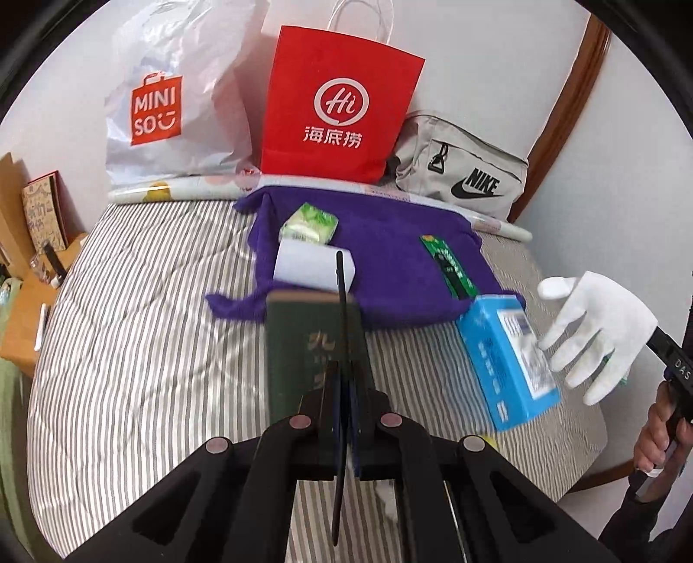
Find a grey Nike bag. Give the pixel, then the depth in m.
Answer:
[464,178], 0.438 m

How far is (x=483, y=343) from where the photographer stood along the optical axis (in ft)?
0.902

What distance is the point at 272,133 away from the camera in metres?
0.356

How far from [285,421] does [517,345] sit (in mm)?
278

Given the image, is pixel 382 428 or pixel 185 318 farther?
pixel 185 318

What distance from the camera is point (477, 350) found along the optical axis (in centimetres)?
28.4

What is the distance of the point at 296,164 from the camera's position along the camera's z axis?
41.0 centimetres

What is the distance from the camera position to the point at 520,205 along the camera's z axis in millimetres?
655

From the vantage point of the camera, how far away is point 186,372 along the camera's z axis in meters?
0.208

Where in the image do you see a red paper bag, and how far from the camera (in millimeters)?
[338,104], 329 millimeters

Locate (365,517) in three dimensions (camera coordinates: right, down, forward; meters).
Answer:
(0.020, 0.186, 0.172)

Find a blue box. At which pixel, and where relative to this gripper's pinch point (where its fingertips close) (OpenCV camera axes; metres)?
(507, 360), offset (0.176, 0.028, 0.109)

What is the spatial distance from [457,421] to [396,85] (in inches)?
18.65

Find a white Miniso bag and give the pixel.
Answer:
(173, 100)

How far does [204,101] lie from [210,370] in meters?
0.325

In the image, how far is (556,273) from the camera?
571 millimetres

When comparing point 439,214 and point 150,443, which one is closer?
point 150,443

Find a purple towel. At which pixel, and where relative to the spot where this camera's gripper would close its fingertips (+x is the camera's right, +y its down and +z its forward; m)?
(390, 260), offset (0.066, -0.090, 0.228)

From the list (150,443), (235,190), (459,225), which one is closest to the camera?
(150,443)

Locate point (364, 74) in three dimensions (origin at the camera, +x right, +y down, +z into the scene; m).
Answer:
(0.033, -0.340, 0.290)

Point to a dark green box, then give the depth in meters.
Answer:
[303, 351], 0.187 meters

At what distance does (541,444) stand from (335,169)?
1.782 ft

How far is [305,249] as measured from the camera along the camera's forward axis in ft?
0.899
